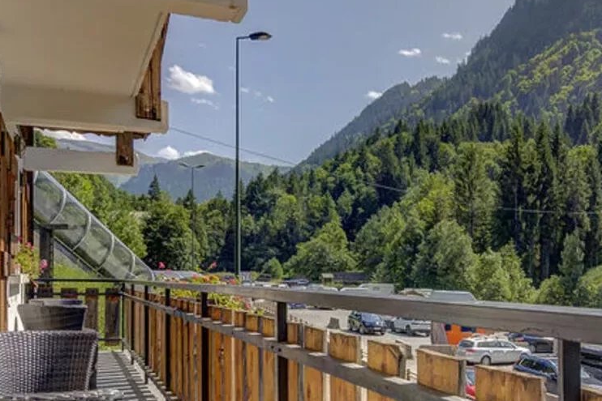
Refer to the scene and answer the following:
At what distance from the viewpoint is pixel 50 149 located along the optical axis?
30.9 feet

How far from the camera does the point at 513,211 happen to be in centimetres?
5062

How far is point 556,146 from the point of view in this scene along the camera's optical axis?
50.3m

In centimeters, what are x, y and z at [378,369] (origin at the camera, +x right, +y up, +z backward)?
(18, -40, -163)

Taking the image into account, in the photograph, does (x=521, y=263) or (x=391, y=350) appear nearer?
(x=391, y=350)

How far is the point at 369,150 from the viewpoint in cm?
7042

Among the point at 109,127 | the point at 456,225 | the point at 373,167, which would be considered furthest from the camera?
the point at 373,167

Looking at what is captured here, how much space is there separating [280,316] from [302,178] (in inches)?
2702

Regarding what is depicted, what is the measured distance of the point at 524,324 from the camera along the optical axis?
111 centimetres

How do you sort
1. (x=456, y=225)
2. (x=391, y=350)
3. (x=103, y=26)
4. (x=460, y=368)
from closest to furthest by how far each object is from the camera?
1. (x=460, y=368)
2. (x=391, y=350)
3. (x=103, y=26)
4. (x=456, y=225)

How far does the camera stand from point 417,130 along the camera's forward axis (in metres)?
70.0

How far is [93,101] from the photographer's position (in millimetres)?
7191

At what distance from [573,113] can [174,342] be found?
232ft

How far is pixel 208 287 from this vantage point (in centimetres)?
343

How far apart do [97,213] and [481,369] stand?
2701 cm

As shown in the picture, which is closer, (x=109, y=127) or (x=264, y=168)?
(x=109, y=127)

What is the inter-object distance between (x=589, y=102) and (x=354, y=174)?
918 inches

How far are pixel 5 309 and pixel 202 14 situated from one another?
297 cm

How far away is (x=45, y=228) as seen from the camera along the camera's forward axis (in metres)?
13.6

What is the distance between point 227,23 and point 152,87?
9.82 ft

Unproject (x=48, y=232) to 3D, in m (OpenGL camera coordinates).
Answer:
(-4.53, -0.69, -14.11)

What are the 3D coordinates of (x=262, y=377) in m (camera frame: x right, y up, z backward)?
(-0.13, -0.65, -2.59)

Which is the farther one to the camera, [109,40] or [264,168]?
[264,168]
